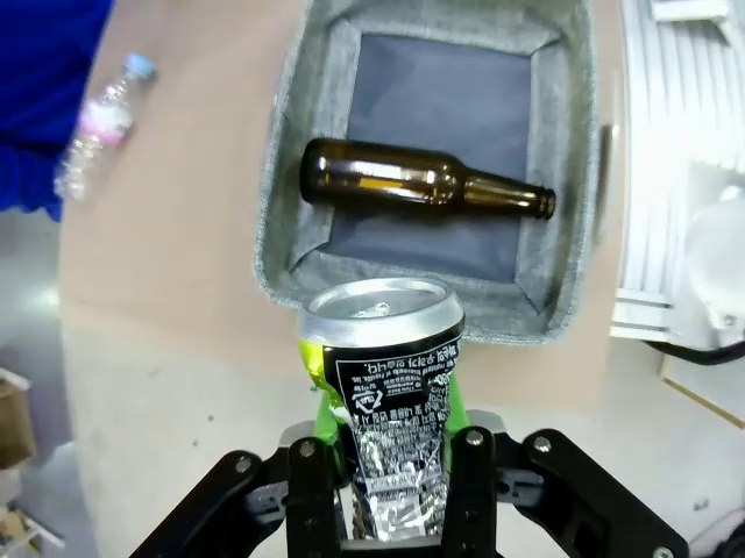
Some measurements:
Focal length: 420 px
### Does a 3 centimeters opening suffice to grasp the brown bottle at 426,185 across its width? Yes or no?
no

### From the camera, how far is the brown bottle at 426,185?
about 29.8 centimeters

